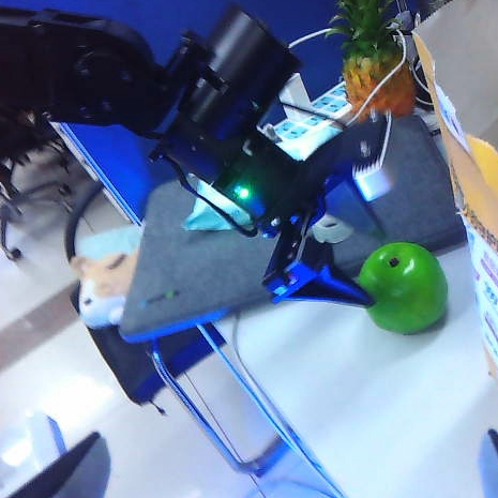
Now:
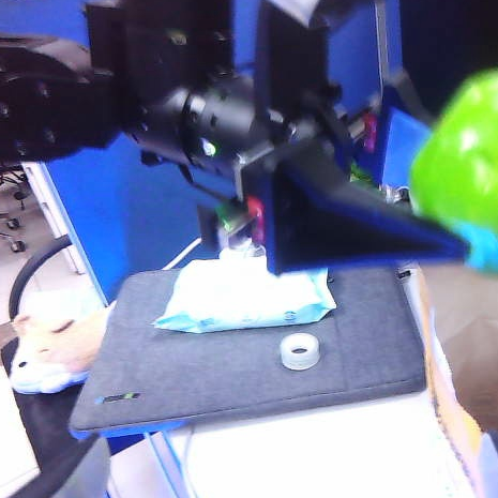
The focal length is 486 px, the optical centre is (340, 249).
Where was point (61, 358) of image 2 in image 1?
[121, 289]
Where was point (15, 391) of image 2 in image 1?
[90, 328]
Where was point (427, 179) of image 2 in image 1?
out of view
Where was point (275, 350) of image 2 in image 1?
[307, 229]
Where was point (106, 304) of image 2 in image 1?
[139, 222]
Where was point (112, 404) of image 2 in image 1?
[156, 305]
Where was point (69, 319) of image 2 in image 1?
[120, 254]
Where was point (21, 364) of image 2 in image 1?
[87, 302]
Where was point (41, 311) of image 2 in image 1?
[93, 250]
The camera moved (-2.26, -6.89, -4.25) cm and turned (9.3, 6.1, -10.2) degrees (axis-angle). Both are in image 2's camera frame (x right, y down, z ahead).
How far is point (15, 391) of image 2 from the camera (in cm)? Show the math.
Same point in image 1: (90, 328)
Lens distortion: small
Corrected for the turn = (90, 328) rotated by (-9.3, -6.1, 10.2) degrees = (-8, 364)
Shift in y = 364 - 391 = -27 px
Pixels from centre = 364 - 249 = 115 px
Depth = (focal length × move down - pixels from centre × move ahead) / shift = (486 × (-6.89) - 115 × (-4.25)) / (-27) = (-3348.54 - (-488.75)) / (-27) = -2859.79 / (-27) = 105.9 cm
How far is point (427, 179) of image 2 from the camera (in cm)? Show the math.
Same point in image 1: out of view, so can't triangulate
Depth by eye ≈ 19.5 cm
